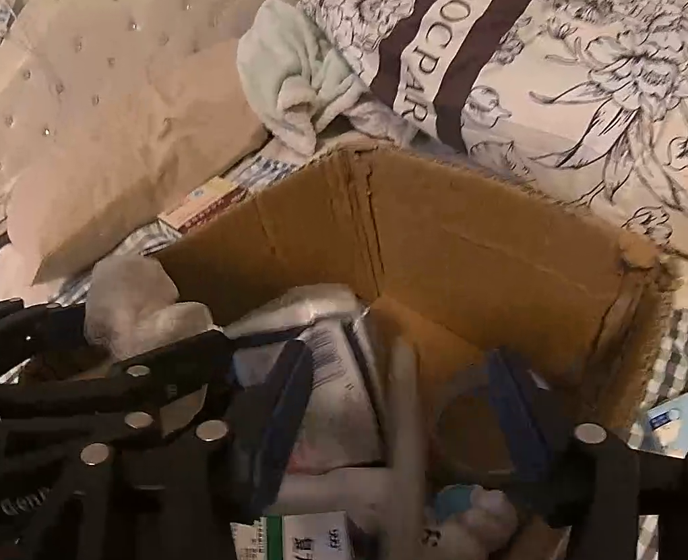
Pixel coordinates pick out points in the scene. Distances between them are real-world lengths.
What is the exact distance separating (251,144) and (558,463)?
2.069 ft

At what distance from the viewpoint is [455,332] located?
317 millimetres

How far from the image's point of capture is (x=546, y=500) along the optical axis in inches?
2.38

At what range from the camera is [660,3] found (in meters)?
0.316

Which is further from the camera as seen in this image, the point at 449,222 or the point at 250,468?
the point at 449,222

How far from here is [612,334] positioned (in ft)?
0.627

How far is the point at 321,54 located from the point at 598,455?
2.221ft

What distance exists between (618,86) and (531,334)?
25.9cm

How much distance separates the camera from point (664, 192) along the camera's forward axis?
29.1cm

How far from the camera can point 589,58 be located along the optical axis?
0.308m

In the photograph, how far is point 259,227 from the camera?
26.1 centimetres

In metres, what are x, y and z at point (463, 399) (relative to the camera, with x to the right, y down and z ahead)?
(0.081, 0.085, 0.274)

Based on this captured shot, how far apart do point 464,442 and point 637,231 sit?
0.269m

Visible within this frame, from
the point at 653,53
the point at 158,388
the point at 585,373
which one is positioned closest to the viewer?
the point at 158,388

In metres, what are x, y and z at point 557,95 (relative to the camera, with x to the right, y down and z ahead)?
(0.198, -0.173, 0.327)

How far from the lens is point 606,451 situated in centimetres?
6.3

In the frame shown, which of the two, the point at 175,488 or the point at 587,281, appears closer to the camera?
the point at 175,488

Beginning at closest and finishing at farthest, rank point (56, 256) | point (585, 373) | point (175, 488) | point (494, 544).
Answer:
point (175, 488) < point (494, 544) < point (585, 373) < point (56, 256)

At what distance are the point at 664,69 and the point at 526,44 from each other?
0.487 feet

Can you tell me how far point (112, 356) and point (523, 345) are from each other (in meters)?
0.241

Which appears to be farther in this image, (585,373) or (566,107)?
(566,107)

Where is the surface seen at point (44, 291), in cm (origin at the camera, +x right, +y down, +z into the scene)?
(-39.1, 2.5, 43.7)

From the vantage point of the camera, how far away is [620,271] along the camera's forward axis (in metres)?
0.170
